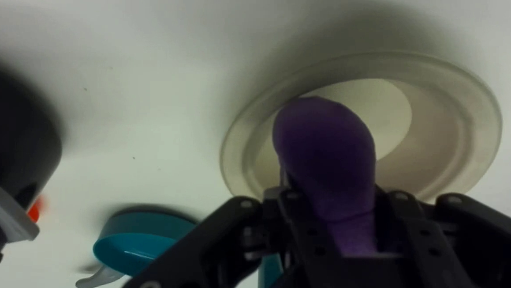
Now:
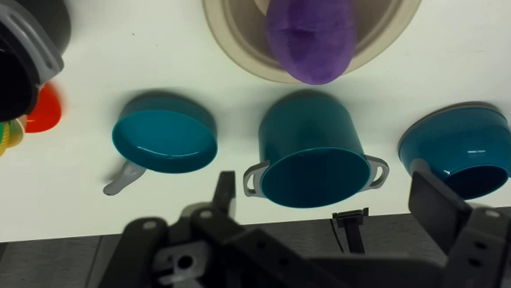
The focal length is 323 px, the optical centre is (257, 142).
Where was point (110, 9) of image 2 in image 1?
[110, 136]
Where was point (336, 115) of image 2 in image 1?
hidden
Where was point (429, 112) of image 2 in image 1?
hidden
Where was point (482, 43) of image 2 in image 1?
out of view
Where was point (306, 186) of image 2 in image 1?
out of view
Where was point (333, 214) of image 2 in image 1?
out of view
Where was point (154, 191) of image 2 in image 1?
hidden
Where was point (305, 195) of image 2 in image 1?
out of view
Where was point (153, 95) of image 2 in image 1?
[145, 208]
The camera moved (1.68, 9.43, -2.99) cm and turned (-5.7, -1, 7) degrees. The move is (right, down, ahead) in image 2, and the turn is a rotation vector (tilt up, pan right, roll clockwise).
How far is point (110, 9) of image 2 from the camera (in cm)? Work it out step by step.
Same point in image 1: (110, 136)
Lens distortion: small
With the camera's turn undone = (110, 136) rotated by (5.7, 1, -7) degrees = (115, 122)
Parallax in y = 122 - 9 = 113 px
Pixels from centre = 122 - 142 = -20 px
Depth = (focal length × move down - pixels from centre × move ahead) / parallax = (323 × 9.43 - (-20) × (-2.99)) / 113 = (3045.89 - 59.8) / 113 = 2986.09 / 113 = 26.4 cm
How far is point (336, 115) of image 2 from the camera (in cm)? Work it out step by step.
Same point in image 1: hidden, so can't triangulate
Estimated depth ≈ 33.3 cm
